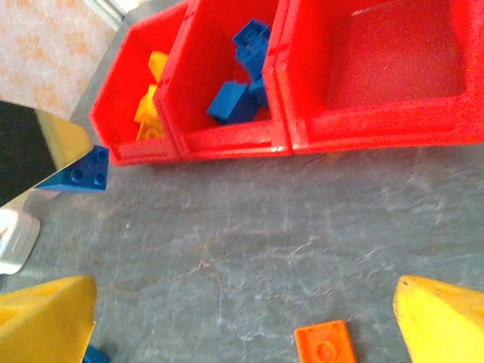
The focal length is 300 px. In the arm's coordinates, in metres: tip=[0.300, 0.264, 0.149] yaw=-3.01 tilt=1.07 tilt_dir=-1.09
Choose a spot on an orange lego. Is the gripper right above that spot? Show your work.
Orange lego: at (323, 343)
Spot straight below the gripper: (353, 318)
Error right in the picture ≈ -0.019 m
Error up in the picture ≈ -0.015 m
Picture right, in the arm's axes = (cos(yaw), sin(yaw)) = (cos(-3.01), sin(-3.01)) = (-0.991, -0.131)
Picture up, in the arm's axes = (-sin(yaw), cos(yaw)) = (0.131, -0.991)
Move = error right × picture right + error up × picture up = -0.019 × (-0.991, -0.131) + (-0.015) × (0.131, -0.991) = (0.017, 0.017) m
Goal = tip + move = (0.300, 0.264) + (0.017, 0.017) = (0.317, 0.281) m
Distance to move = √(0.017² + 0.017²) = 0.024 m
Lined up (within 0.02 m)? 0.024 ≥ 0.02, so no
